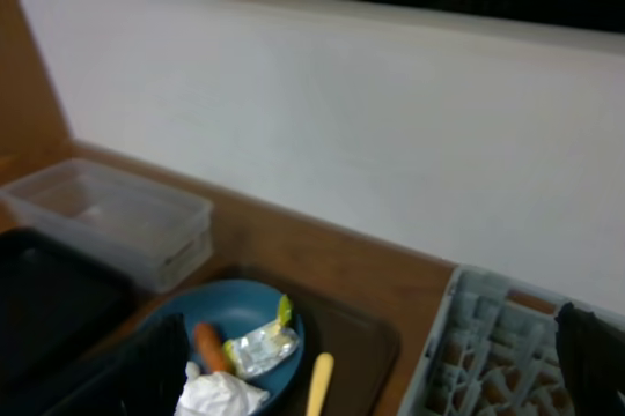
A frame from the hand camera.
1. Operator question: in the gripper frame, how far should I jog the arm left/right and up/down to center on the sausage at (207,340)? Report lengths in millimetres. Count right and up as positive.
-193, -268
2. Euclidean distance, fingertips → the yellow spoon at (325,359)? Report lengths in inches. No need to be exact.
16
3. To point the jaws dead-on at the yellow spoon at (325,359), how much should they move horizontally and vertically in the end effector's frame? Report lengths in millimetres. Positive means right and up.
-50, -299
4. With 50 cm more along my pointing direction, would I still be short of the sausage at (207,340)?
no
